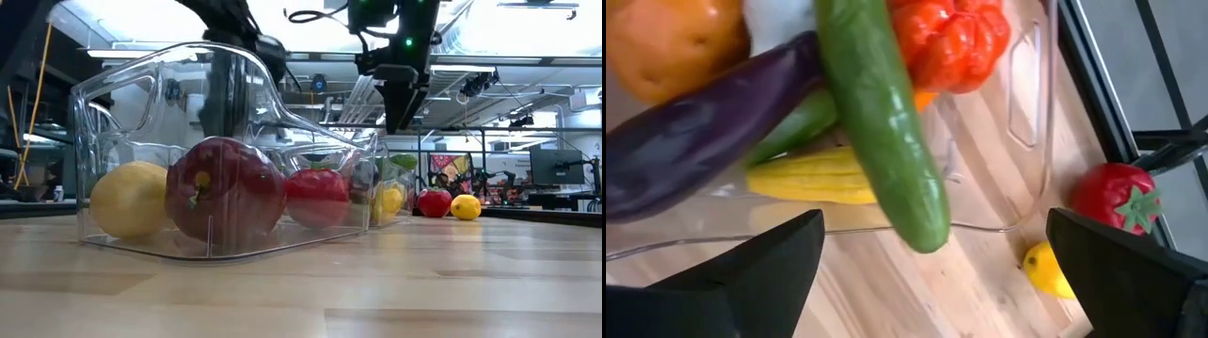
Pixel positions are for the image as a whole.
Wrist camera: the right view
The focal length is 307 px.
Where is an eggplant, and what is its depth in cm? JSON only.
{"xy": [691, 141], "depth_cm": 14.5}
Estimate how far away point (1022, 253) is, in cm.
30.3
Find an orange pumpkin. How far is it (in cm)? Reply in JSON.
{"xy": [676, 39], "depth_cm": 15.9}
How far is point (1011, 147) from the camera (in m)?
0.290
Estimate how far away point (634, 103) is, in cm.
20.4
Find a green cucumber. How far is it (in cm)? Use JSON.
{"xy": [884, 122], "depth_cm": 14.8}
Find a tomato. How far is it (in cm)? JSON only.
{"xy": [1119, 196], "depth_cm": 26.2}
